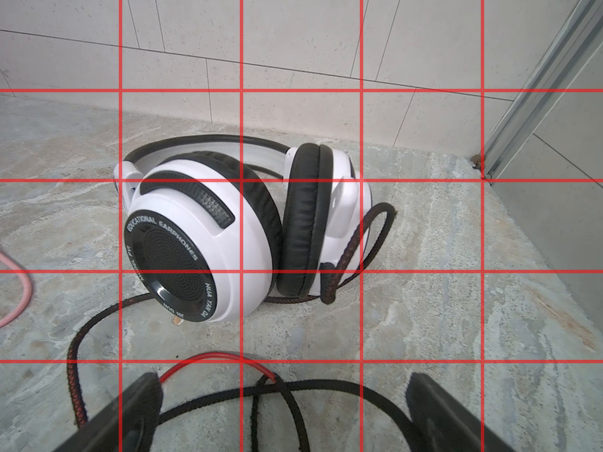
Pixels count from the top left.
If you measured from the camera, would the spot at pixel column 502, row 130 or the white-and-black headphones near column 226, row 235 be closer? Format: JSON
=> {"estimate": "white-and-black headphones near column 226, row 235"}
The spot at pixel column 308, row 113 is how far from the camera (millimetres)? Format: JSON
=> {"estimate_mm": 423}
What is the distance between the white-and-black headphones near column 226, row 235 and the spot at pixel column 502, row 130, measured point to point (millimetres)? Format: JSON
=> {"estimate_mm": 478}
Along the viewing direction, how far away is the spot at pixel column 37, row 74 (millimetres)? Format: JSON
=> {"estimate_mm": 387}
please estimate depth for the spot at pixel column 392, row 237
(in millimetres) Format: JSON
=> {"estimate_mm": 269}
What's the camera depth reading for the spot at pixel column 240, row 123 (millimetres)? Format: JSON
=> {"estimate_mm": 433}
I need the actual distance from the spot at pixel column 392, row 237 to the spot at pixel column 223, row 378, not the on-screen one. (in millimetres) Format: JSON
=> {"estimate_mm": 200}
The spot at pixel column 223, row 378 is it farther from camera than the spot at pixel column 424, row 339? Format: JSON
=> {"estimate": false}
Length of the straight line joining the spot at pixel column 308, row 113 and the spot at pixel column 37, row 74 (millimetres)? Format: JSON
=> {"estimate_mm": 433}
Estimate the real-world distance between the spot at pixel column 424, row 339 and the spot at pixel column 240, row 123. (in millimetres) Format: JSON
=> {"estimate_mm": 393}
